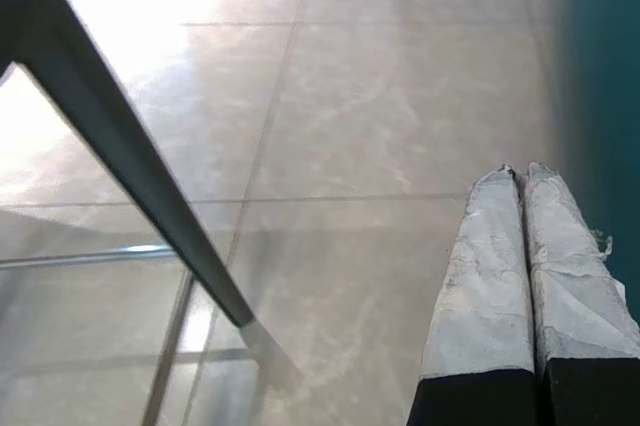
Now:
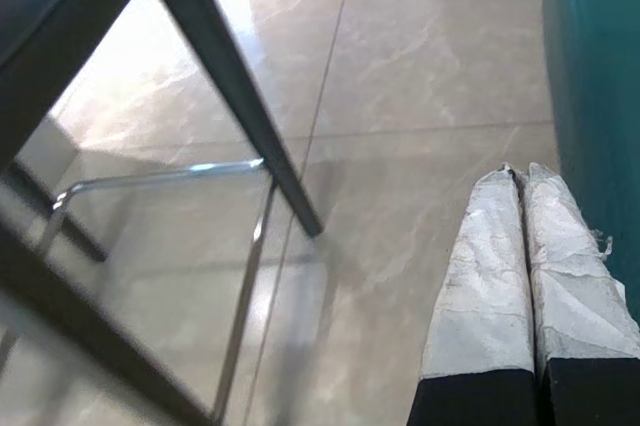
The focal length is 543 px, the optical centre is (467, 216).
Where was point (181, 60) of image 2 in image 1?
hidden
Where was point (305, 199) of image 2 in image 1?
[230, 281]
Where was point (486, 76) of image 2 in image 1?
[446, 136]
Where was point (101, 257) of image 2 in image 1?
out of view
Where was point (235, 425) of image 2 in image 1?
out of view
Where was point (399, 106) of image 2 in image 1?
[349, 166]
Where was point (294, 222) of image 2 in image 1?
[218, 308]
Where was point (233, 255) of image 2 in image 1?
[144, 346]
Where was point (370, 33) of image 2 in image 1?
[320, 78]
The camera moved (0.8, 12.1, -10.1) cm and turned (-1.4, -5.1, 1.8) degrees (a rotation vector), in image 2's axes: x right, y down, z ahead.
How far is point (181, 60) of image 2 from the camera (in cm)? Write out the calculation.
Same point in image 1: hidden, so can't triangulate
Depth by eye ≈ 133.6 cm
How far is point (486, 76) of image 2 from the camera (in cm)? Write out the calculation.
Same point in image 1: (446, 136)
Lens distortion: small
Corrected for the turn = (446, 136) rotated by (1.4, 5.1, -1.8) degrees = (492, 122)
Disparity in y = 122 − 76 = 46 px
Pixels from centre = 122 − 216 = -94 px
Depth = (focal length × move down − pixels from centre × move ahead) ÷ disparity = (543 × 12.1 − (-94) × (-10.1)) ÷ 46 = (6570.3 − 949.4) ÷ 46 = 5620.9 ÷ 46 = 122.2 cm
